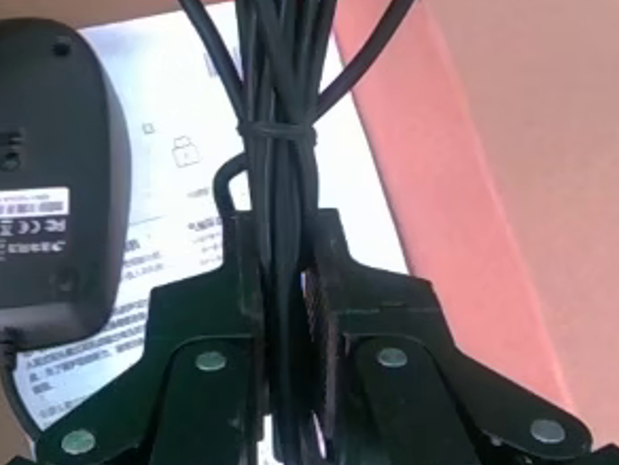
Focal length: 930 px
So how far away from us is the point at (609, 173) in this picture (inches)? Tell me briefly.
Seen from the camera, the point at (609, 173) lies at a depth of 12.9in.
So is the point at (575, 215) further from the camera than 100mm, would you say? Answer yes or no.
Yes.
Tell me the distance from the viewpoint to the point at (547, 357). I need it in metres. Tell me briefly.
The estimated depth of the point at (547, 357) from the camera is 0.310m.
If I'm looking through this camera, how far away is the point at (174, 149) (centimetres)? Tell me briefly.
The z-distance from the camera to the point at (174, 149) is 31.6cm.
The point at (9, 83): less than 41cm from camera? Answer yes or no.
Yes.
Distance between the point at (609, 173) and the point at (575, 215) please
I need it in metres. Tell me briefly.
The point at (609, 173) and the point at (575, 215) are 0.021m apart.
